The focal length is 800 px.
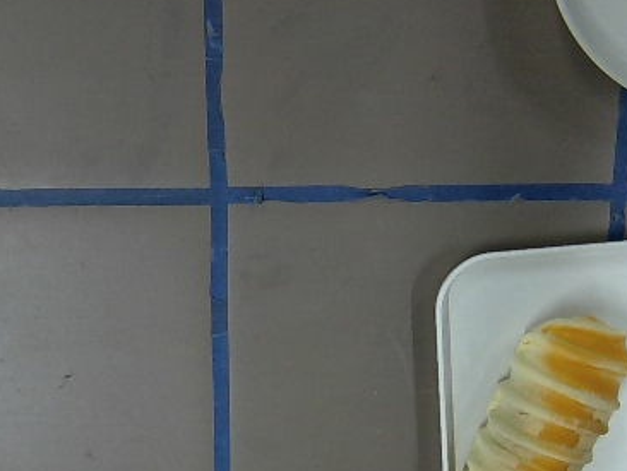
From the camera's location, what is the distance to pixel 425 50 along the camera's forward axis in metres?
0.466

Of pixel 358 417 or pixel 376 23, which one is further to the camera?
pixel 358 417

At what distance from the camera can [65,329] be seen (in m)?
0.472

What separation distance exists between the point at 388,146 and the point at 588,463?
0.733ft

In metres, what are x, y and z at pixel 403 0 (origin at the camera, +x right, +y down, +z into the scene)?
(0.050, -0.131, 0.461)

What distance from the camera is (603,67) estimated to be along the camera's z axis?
450 millimetres

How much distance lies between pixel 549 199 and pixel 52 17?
305mm

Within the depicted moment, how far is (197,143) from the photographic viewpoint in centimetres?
46.3

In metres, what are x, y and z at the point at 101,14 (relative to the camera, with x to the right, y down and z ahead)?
(-0.118, -0.123, 0.449)

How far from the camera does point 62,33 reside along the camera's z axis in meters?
0.448

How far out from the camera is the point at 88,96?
1.490ft

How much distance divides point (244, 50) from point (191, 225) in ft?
0.343

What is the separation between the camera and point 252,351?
0.484m

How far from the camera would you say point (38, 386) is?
0.475 meters

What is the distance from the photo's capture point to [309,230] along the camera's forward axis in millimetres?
476

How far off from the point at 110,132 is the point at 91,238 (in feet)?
0.207

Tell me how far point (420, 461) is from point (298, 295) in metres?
0.134

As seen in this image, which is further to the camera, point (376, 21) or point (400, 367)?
point (400, 367)

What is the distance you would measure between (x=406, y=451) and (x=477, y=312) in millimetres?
99

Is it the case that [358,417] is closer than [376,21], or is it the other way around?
[376,21]

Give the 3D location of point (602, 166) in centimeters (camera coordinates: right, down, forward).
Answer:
(17.0, -4.0, 48.5)
